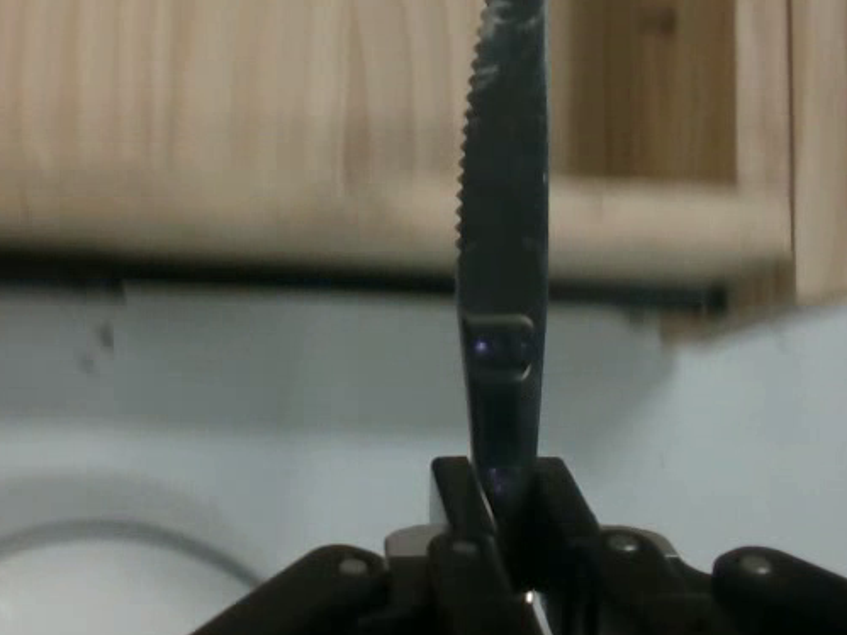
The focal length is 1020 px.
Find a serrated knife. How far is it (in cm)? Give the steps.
Pixel: (506, 231)
Opposite edges: (459, 232), (547, 232)
Apparent size = 547 − 459 = 88 px
Actual size ≈ 1.4 cm
Distance from the camera = focal length × actual size / apparent size = 1020 × 1.4 / 88 = 16.2 cm
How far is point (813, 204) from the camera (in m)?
0.268
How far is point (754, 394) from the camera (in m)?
0.365
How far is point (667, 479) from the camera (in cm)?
36.1
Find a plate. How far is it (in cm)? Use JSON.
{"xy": [7, 622], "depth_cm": 34.5}
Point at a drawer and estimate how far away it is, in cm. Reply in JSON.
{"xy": [299, 214], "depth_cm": 27.2}
